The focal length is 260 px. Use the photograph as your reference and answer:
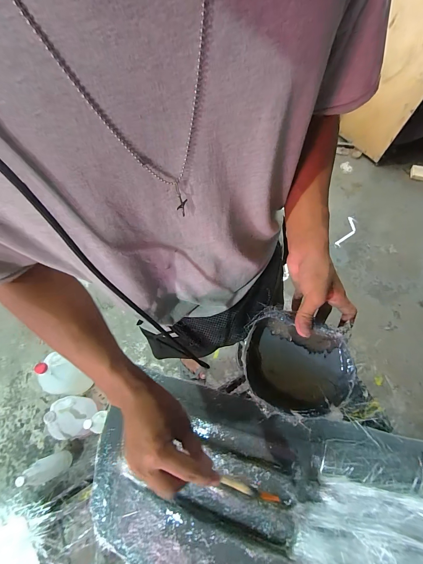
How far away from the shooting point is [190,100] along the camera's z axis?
175 millimetres

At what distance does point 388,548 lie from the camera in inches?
12.85

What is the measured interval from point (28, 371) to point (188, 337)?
118.4cm

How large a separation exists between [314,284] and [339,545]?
1.119 ft

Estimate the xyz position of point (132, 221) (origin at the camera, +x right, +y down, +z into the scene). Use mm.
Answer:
(-73, -56, 239)

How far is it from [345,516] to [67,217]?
1.630 ft

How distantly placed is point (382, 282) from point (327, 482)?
1.27 m

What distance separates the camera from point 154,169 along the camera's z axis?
0.20 meters

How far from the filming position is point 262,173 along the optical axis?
0.848ft

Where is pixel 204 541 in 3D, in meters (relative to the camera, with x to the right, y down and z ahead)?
(-0.010, 0.360, 0.356)

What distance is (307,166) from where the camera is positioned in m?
0.35

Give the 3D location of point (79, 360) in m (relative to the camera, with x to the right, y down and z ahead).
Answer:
(-0.167, 0.100, 0.326)

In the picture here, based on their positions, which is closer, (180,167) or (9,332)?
(180,167)

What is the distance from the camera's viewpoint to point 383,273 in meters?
1.38

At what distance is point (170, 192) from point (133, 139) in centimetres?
6.0

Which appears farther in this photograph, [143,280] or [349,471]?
[349,471]

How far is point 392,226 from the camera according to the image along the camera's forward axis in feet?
5.12

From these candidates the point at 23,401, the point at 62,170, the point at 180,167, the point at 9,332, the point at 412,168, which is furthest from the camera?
the point at 412,168

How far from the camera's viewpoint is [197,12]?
14.2cm

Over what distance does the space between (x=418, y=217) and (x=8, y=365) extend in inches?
93.82

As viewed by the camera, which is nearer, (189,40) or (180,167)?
(189,40)

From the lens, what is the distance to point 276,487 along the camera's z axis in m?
0.38

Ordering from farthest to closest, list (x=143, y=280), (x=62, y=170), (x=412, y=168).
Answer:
1. (x=412, y=168)
2. (x=143, y=280)
3. (x=62, y=170)
